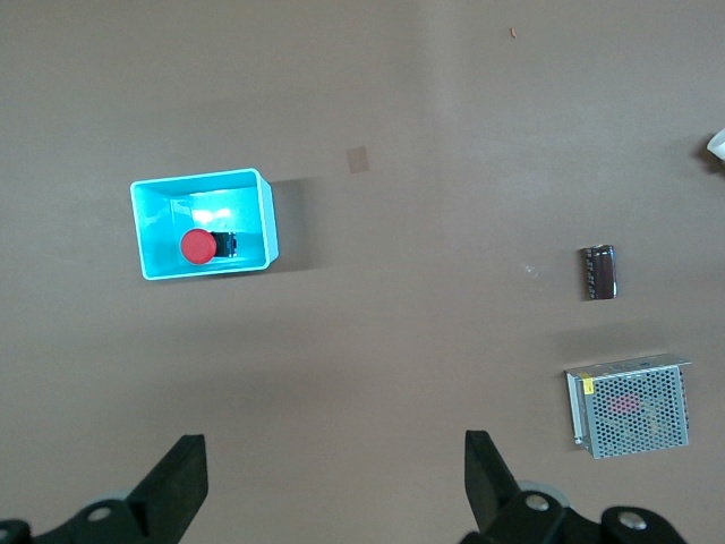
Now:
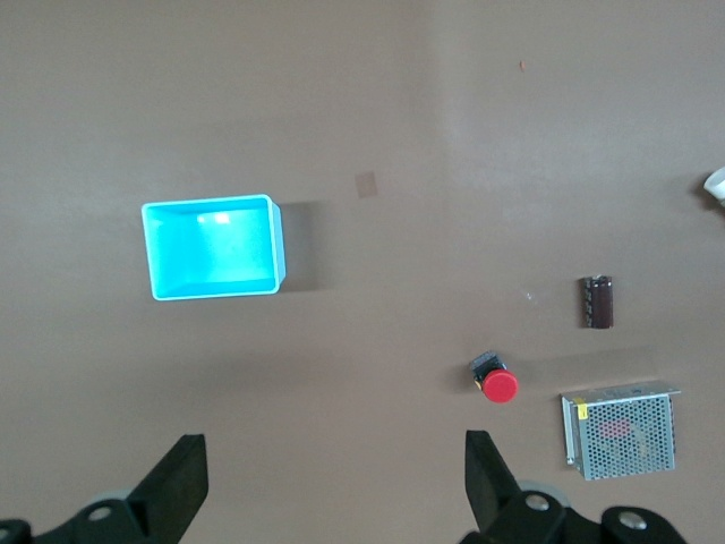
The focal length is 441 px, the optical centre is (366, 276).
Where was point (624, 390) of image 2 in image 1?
[632, 364]
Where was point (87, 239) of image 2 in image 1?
[79, 224]
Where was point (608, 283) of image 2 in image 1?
[610, 252]
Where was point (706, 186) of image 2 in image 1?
[709, 148]
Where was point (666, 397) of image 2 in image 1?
[676, 368]
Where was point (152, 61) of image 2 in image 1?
[139, 42]
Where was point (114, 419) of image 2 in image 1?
[109, 408]
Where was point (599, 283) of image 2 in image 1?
[601, 252]
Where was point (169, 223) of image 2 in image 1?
[159, 204]
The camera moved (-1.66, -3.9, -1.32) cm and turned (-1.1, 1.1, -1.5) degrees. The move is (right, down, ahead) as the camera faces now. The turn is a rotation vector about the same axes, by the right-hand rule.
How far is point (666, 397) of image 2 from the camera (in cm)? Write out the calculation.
Same point in image 1: (676, 368)
Lens distortion: small
Corrected for the turn = (676, 368) rotated by (1.1, -1.1, 1.5) degrees = (660, 366)
Shift in y = 366 - 397 = -31 px
Pixels from centre = 366 - 276 = 90 px
Depth = (focal length * move down - pixels from centre * move ahead) / shift = (441 * (-3.9) - 90 * (-1.32)) / (-31) = (-1719.9 - (-118.8)) / (-31) = -1601.1 / (-31) = 51.6 cm
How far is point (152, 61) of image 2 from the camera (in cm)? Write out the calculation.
Same point in image 1: (139, 42)
Lens distortion: small
Corrected for the turn = (139, 42) rotated by (1.1, -1.1, 1.5) degrees = (132, 22)
Shift in y = 22 - 61 = -39 px
Pixels from centre = 22 - 276 = -254 px
Depth = (focal length * move down - pixels from centre * move ahead) / shift = (441 * (-3.9) - (-254) * (-1.32)) / (-39) = (-1719.9 - 335.28) / (-39) = -2055.18 / (-39) = 52.7 cm
